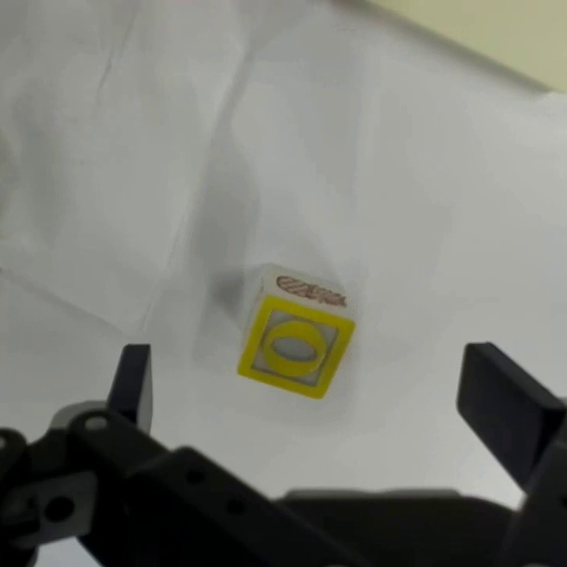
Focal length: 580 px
need width of the block at <301, 327>
(Unit: cm) Just the number.
3.2
